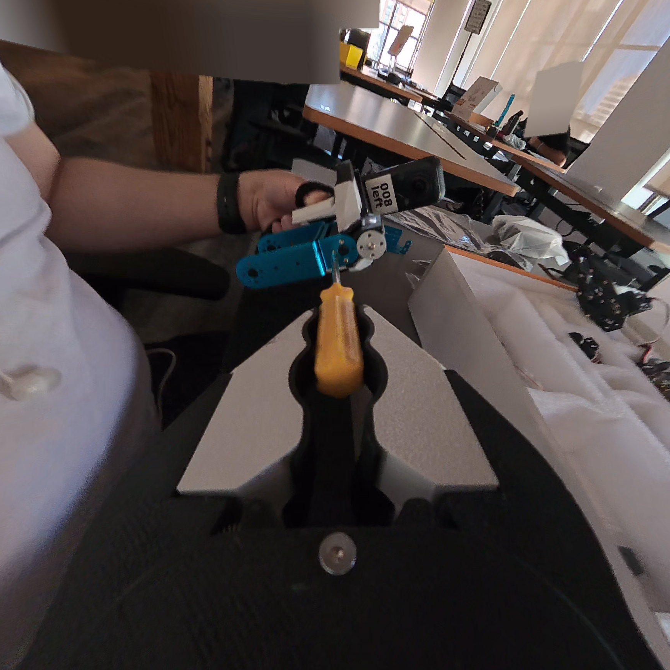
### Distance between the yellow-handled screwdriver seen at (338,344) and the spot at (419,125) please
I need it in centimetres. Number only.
164.1

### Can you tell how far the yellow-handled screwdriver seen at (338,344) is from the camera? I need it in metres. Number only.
0.110

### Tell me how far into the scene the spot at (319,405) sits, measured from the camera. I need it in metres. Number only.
0.224

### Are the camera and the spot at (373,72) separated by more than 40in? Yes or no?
yes

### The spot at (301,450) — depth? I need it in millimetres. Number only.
72

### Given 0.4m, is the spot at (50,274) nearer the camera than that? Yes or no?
yes

